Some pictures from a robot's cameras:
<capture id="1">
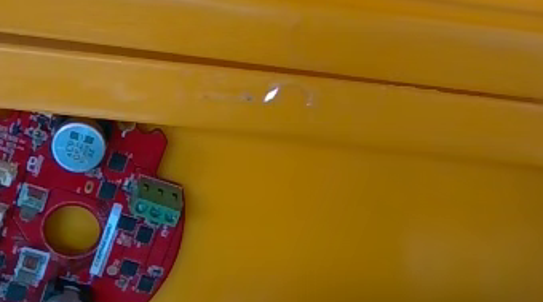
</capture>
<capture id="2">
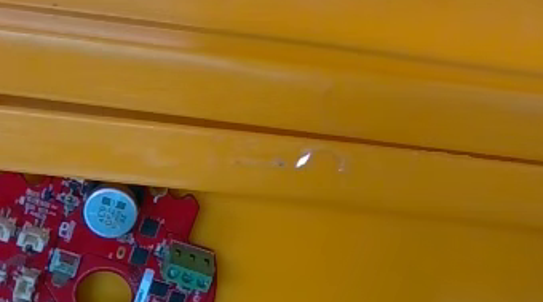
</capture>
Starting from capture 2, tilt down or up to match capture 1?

down

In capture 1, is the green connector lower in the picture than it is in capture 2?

no

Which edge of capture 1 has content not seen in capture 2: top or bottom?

bottom

